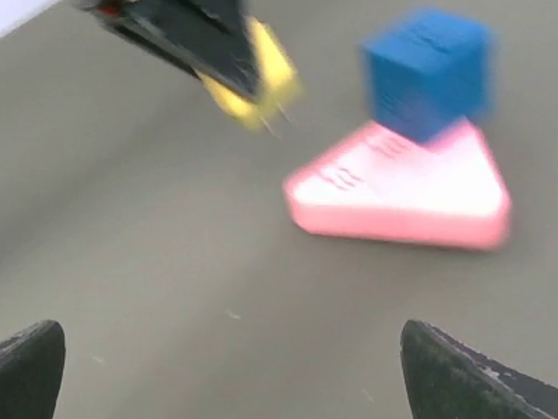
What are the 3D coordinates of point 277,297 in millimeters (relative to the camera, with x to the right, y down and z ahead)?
(-1, 59, 371)

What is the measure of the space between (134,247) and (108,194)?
0.205 ft

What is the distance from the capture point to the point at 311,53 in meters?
0.53

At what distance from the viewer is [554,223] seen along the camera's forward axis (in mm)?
383

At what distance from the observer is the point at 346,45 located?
529 millimetres

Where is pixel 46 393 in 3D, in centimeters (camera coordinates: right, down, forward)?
(-5.6, 4.4, 12.8)

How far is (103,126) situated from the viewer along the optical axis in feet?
1.64

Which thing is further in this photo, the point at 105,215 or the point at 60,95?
the point at 60,95

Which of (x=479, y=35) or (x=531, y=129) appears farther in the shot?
(x=531, y=129)

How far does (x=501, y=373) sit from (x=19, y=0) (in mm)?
730

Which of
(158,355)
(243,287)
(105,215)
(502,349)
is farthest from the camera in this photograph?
(105,215)

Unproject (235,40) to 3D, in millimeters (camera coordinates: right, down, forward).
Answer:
(-22, -84, 287)

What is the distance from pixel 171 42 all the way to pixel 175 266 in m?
0.18

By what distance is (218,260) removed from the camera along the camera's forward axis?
0.40 metres

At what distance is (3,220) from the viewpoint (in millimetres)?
445

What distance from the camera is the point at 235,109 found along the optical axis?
311 millimetres

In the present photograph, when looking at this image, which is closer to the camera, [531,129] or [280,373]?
[280,373]

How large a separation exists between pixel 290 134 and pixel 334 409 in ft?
0.76

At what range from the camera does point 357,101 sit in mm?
481

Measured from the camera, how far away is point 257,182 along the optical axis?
0.44 meters

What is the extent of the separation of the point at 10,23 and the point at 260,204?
462 mm

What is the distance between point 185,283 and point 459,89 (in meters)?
0.22

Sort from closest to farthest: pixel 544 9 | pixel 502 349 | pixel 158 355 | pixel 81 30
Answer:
pixel 502 349
pixel 158 355
pixel 544 9
pixel 81 30
